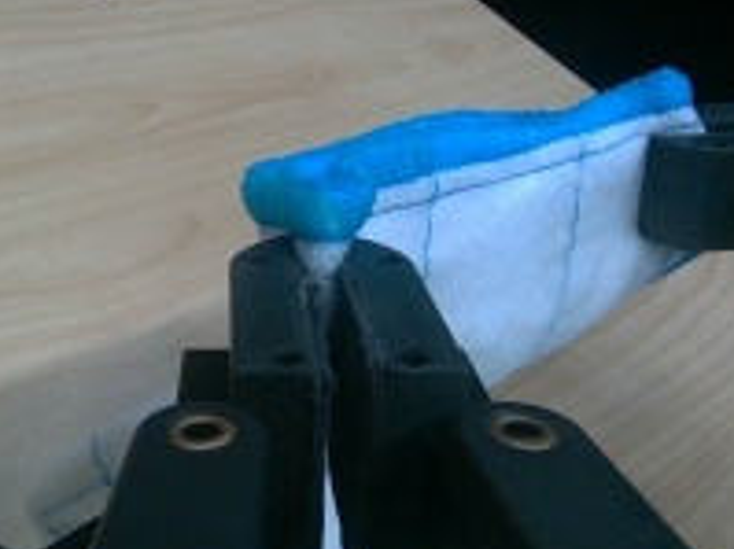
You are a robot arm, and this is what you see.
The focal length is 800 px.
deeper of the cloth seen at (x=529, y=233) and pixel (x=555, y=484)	the cloth seen at (x=529, y=233)
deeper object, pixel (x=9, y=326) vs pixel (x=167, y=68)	pixel (x=167, y=68)
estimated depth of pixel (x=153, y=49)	35 centimetres
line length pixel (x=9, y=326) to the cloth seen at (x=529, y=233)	15 centimetres
